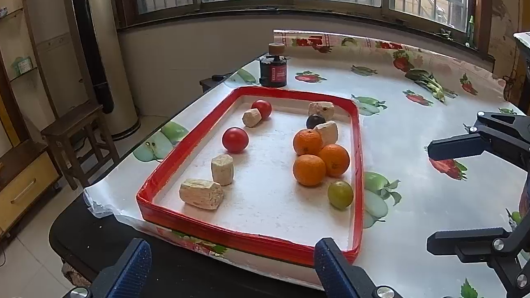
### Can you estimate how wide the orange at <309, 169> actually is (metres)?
0.035 metres

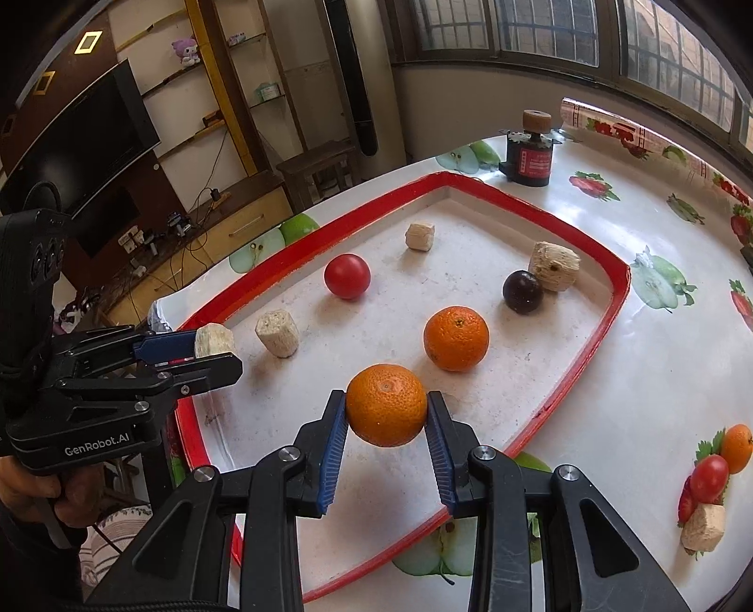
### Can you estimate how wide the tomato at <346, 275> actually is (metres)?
0.031 metres

